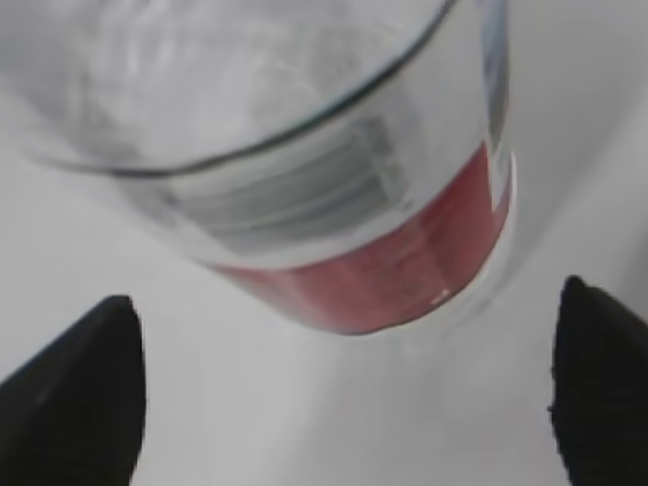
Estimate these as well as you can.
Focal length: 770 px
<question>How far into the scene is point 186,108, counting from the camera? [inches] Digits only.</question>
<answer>8.9</answer>
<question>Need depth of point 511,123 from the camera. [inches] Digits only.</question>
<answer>8.0</answer>
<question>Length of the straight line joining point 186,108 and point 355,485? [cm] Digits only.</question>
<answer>11.4</answer>
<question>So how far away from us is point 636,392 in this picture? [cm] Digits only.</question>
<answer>9.7</answer>
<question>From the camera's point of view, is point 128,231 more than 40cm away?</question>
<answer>no</answer>
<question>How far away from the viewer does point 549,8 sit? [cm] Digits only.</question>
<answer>21.1</answer>
